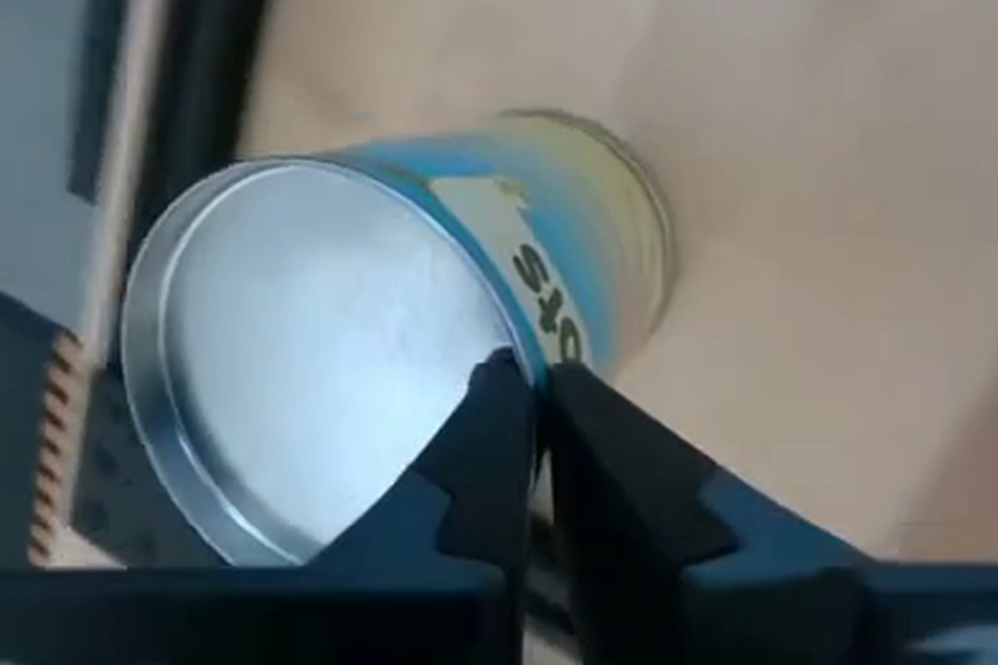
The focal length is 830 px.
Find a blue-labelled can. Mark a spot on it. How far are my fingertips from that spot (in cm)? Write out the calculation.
Where the fingertips would meet: at (536, 403), depth ≈ 11.0 cm
Blue-labelled can: at (346, 267), depth ≈ 12.2 cm
Forward = object depth - fingertip depth = 12.2 - 11.0 = 1.2 cm
Right of the fingertips ≈ -2.7 cm
Down from the fingertips ≈ -1.8 cm
Straight-line distance = √(forward² + right² + down²) = √(1.2² + (-2.7)² + (-1.8)²) = 3.5 cm
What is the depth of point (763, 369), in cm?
18.6
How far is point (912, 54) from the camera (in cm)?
16.1
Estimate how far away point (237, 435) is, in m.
0.14
